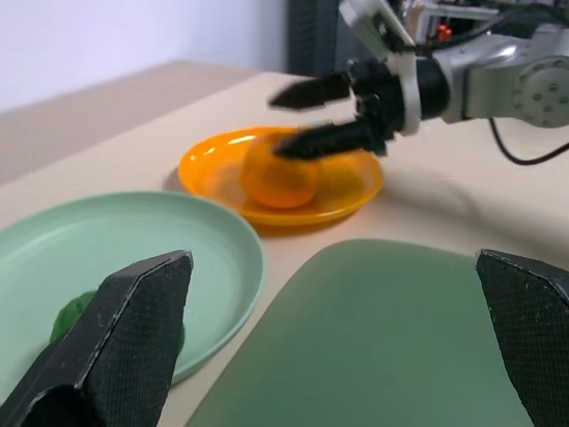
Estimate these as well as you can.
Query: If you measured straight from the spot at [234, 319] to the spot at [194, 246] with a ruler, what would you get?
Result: about 0.090 m
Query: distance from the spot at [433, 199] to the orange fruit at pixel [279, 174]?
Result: about 0.160 m
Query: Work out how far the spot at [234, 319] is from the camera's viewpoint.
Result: about 0.250 m
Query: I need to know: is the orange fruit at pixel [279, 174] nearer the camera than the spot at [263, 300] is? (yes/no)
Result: no
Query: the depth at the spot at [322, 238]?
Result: about 0.338 m
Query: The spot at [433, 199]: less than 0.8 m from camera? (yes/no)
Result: yes
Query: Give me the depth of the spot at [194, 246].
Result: about 0.320 m
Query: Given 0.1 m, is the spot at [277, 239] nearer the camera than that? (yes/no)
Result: no
